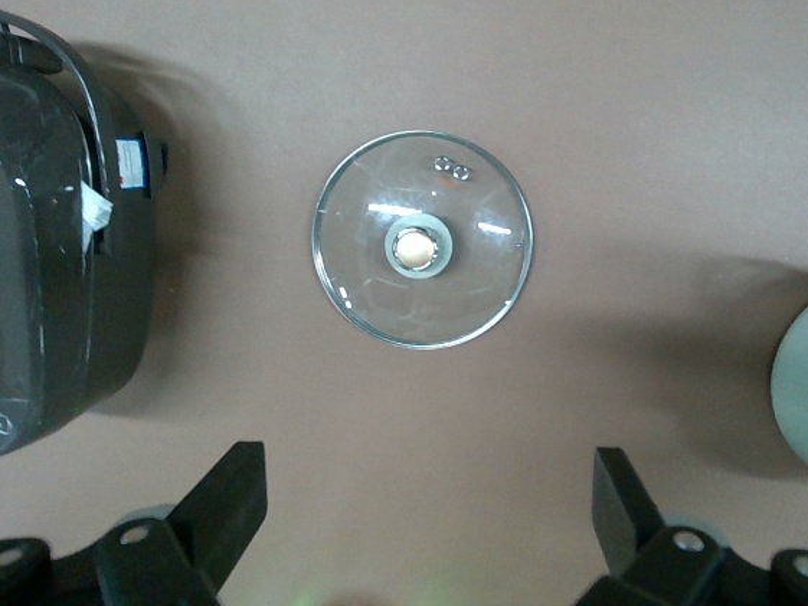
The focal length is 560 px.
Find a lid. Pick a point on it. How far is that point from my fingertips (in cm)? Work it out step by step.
Where the fingertips would meet: pixel (430, 477), depth ≈ 16.4 cm
Lid: pixel (421, 220), depth ≈ 58.4 cm
Ahead = object depth - fingertip depth = 58.4 - 16.4 = 42.0 cm
Right of the fingertips ≈ -3.6 cm
Down from the fingertips ≈ -11.0 cm
Distance = √(ahead² + right² + down²) = √(42.0² + (-3.6)² + (-11.0)²) = 43.6 cm
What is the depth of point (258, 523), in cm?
14.9
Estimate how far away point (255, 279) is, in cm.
62.9
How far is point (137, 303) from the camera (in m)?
0.559
